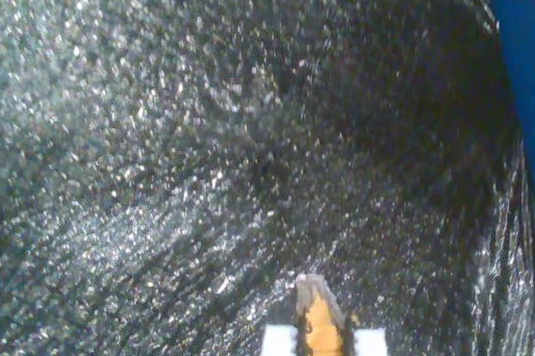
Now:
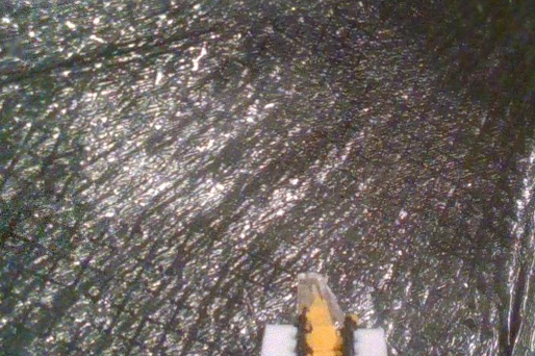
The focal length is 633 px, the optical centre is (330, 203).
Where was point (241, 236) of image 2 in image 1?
[249, 318]
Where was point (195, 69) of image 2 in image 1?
[213, 187]
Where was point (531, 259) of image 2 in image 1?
[489, 336]
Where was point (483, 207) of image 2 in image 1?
[446, 293]
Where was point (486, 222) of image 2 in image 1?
[450, 305]
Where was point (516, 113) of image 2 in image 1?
[468, 217]
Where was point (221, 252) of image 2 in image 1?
[232, 332]
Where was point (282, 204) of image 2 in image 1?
[282, 291]
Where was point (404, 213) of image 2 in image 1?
[382, 298]
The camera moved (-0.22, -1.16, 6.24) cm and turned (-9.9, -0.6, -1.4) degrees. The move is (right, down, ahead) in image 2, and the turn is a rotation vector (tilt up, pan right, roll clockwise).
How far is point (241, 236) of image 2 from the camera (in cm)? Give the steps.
Match in image 1: (249, 318)
Lens distortion: small
With the camera's turn undone = (249, 318) rotated by (9.9, 0.6, 1.4) degrees = (256, 205)
Disparity in y = 205 - 236 = -31 px
Pixels from centre = 205 - 203 = 2 px
Depth = (focal length * move down - pixels from centre * move ahead) / disparity = (633 * (-1.16) - 2 * 6.24) / (-31) = (-734.28 - 12.48) / (-31) = -746.76 / (-31) = 24.1 cm
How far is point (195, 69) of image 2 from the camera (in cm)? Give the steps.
Match in image 1: (213, 187)
Lens distortion: small
With the camera's turn undone = (213, 187) rotated by (9.9, 0.6, 1.4) degrees = (219, 73)
Disparity in x = 219 - 195 = 24 px
Pixels from centre = 219 - 330 = -111 px
Depth = (focal length * move right - pixels from centre * move ahead) / disparity = (633 * (-0.22) - (-111) * 6.24) / 24 = (-139.26 - (-692.64)) / 24 = 553.38 / 24 = 23.1 cm
